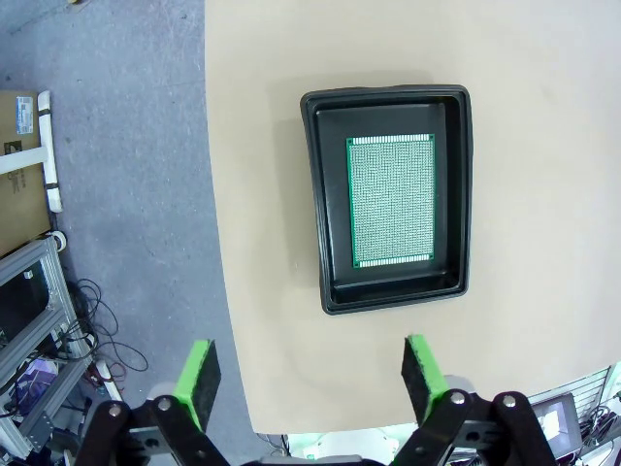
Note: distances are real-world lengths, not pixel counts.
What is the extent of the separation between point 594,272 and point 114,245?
1455 millimetres

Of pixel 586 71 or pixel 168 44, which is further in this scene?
pixel 168 44

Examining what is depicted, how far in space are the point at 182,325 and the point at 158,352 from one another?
21.9cm

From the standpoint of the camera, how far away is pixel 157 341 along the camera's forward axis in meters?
1.392

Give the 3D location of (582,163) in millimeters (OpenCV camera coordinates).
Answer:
(303, -82, 299)

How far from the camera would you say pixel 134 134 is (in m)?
1.102

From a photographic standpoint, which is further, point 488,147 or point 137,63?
point 137,63

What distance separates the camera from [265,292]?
33.4cm

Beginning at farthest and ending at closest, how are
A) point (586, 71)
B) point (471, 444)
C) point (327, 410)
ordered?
point (327, 410)
point (586, 71)
point (471, 444)

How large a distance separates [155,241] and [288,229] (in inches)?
42.71

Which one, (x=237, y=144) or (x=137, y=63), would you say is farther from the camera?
(x=137, y=63)

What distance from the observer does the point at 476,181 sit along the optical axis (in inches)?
11.95

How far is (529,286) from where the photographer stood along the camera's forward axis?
0.346 meters

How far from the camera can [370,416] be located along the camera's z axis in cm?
40.0

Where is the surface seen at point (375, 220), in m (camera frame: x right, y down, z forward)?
(0.058, -0.015, 0.311)

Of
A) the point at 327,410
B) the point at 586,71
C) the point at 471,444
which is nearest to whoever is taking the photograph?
the point at 471,444

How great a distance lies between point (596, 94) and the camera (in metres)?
0.272

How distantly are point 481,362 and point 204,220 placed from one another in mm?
1049

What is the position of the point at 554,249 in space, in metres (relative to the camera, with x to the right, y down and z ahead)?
(0.279, 0.015, 0.333)

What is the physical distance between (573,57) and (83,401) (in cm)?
227.5

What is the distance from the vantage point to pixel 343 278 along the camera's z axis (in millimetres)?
328

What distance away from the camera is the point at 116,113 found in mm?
1072

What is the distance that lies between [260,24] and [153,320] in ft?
4.513
